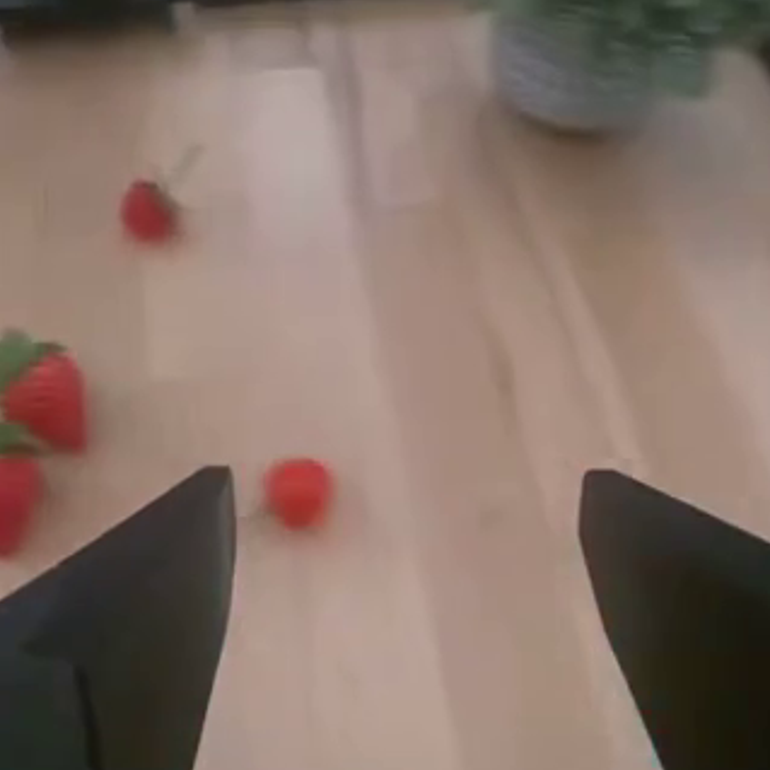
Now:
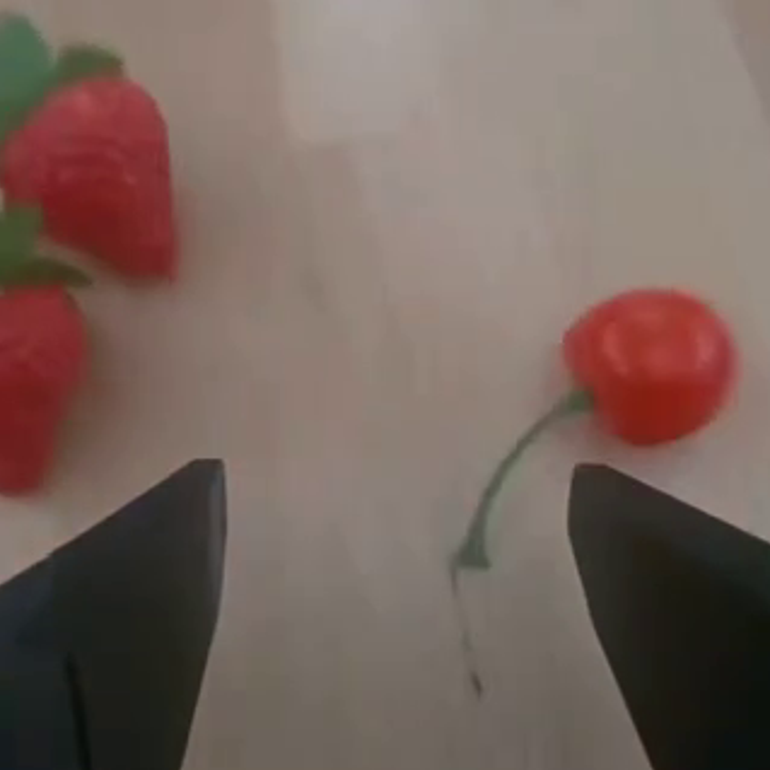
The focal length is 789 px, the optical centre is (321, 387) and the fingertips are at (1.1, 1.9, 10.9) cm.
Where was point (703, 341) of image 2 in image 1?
[315, 480]
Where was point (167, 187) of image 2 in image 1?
[82, 408]
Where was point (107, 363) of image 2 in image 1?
[51, 492]
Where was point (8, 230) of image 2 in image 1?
[6, 429]
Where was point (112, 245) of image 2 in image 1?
[55, 437]
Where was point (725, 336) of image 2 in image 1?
[329, 477]
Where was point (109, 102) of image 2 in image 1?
[57, 369]
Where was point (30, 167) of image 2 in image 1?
[18, 401]
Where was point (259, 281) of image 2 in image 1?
[128, 451]
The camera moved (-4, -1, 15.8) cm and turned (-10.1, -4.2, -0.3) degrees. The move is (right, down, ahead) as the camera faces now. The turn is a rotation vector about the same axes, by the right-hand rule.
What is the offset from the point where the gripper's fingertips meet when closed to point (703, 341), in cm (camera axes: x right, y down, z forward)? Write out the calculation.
In image 1: (315, 480)
Lens distortion: small
With the camera's turn undone = (315, 480) rotated by (10.1, 4.2, 0.3) degrees = (373, 341)
Parallax in x = 373 - 703 = -330 px
Pixels from centre = 373 - 321 = 52 px
Depth = (focal length × move right - pixels from centre × move ahead) / parallax = (789 × (-4) - 52 × 15.8) / (-330) = (-3156 - 821.6) / (-330) = -3977.6 / (-330) = 12.1 cm
Right of the camera = (x - centre x) × depth / focal length = (703 - 321) × 12.1 / 789 = 5.9 cm
Down from the camera = (y - centre y) × depth / focal length = (341 - 387) × 12.1 / 789 = -0.7 cm
From the fingertips = (right, down, depth) - fingertips = (5.9, -0.7, 12.1) - (1.1, 1.9, 10.9) = (4.8, -2.6, 1.2) cm
Between the fingers? no
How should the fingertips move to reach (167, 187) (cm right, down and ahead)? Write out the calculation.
In image 1: (82, 408)
Lens distortion: small
With the camera's turn undone = (82, 408) rotated by (10.1, 4.2, 0.3) degrees = (142, 268)
Parallax in y = 268 - 187 = 81 px
Pixels from centre = 268 - 387 = -119 px
Depth = (focal length × move down - pixels from centre × move ahead) / parallax = (789 × (-1) - (-119) × 15.8) / 81 = (-789 - (-1880.2)) / 81 = 1091.2 / 81 = 13.5 cm
Right of the camera = (x - centre x) × depth / focal length = (167 - 321) × 13.5 / 789 = -2.6 cm
Down from the camera = (y - centre y) × depth / focal length = (187 - 387) × 13.5 / 789 = -3.4 cm
From the fingertips = (right, down, depth) - fingertips = (-2.6, -3.4, 13.5) - (1.1, 1.9, 10.9) = (-3.7, -5.3, 2.6) cm
Between the fingers? no
